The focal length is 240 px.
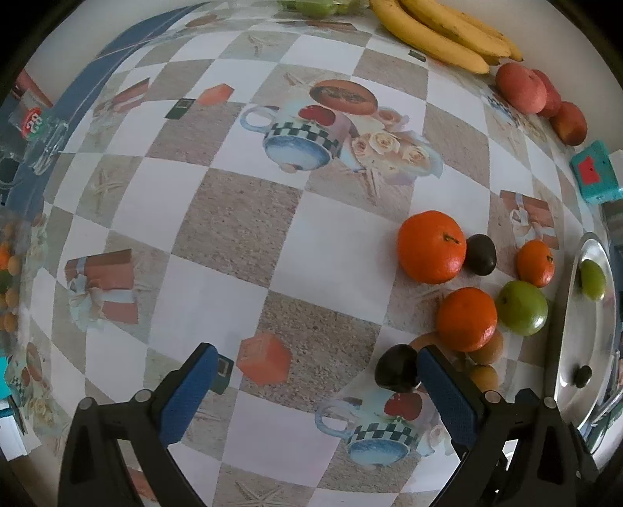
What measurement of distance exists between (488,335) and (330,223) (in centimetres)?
11.3

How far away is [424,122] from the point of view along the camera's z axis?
0.149 meters

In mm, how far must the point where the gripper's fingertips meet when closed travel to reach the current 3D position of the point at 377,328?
36

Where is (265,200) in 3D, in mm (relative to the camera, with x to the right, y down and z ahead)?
(-30, -45, 137)

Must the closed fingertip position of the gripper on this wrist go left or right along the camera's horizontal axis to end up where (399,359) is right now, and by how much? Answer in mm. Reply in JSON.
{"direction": "right", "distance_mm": 44}

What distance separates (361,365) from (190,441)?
0.419 feet

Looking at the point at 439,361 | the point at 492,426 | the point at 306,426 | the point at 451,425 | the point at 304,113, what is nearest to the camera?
the point at 492,426

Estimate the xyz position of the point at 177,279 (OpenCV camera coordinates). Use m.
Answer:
(-0.084, 0.003, 0.129)

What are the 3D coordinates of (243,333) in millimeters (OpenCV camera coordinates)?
(-41, 33, 128)

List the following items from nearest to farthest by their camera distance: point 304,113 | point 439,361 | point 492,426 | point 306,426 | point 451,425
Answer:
point 492,426, point 451,425, point 439,361, point 306,426, point 304,113

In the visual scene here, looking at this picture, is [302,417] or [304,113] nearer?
[302,417]

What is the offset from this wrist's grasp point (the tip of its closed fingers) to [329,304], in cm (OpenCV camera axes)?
(0.8, -1.8, 0.2)

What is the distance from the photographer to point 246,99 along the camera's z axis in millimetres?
145

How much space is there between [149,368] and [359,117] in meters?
0.228

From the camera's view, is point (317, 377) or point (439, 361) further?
point (317, 377)

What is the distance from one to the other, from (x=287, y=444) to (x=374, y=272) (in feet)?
0.391

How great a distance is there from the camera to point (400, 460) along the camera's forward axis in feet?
0.403

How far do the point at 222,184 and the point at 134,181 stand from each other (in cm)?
8.0

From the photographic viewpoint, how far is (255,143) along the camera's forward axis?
141 mm

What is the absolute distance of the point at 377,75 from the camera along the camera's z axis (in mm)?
152

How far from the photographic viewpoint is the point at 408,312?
0.442 ft

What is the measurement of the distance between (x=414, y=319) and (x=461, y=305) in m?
0.032

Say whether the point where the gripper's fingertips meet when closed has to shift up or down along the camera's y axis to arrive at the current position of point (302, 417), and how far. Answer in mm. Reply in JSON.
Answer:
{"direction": "down", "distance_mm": 50}

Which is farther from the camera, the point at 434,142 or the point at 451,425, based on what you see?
the point at 434,142

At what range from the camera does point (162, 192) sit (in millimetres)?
134

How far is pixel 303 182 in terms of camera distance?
14.0 centimetres

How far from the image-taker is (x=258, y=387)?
12.5 centimetres
